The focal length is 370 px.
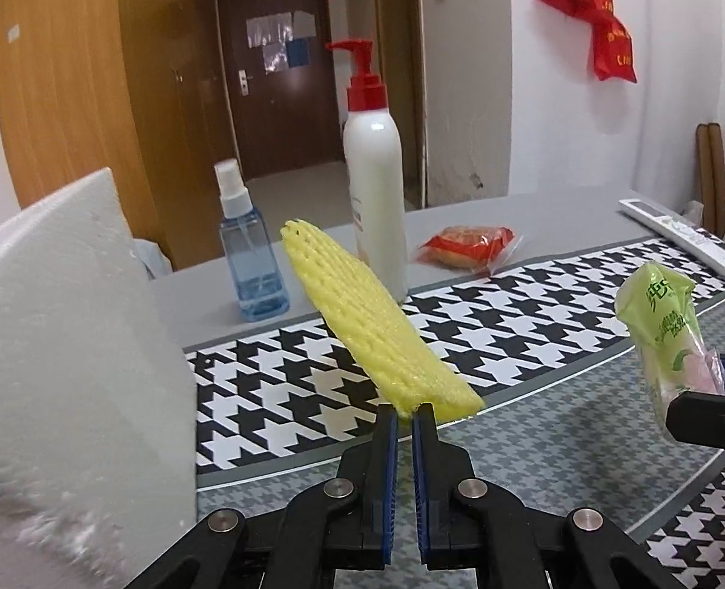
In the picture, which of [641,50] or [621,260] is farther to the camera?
[641,50]

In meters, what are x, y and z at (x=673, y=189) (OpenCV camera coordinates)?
(1.679, -0.622, 1.464)

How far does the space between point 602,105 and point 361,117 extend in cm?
149.6

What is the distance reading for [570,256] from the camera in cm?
32.6

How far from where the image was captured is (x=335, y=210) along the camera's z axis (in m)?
2.533

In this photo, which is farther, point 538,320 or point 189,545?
point 538,320

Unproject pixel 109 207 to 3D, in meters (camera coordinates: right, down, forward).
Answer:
(-0.130, -0.046, 0.155)

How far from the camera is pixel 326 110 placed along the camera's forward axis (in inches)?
132.51

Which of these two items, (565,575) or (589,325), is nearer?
(565,575)

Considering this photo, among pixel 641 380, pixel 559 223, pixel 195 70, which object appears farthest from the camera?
pixel 195 70

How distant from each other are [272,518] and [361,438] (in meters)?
0.129

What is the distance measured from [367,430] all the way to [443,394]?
87 millimetres

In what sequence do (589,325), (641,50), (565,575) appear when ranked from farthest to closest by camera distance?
(641,50)
(589,325)
(565,575)

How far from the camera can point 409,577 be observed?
12.8 cm

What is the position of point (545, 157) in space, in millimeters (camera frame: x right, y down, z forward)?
(690, -545, 1247)

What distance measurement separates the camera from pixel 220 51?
9.047 feet

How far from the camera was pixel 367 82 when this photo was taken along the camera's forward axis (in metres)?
0.223

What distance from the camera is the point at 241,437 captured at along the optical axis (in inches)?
8.09

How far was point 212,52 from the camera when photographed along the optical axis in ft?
7.913

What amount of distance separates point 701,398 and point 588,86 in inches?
60.48

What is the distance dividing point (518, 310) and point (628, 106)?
1.597 meters

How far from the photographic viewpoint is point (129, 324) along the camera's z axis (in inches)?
6.11

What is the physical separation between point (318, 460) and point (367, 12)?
3.072m
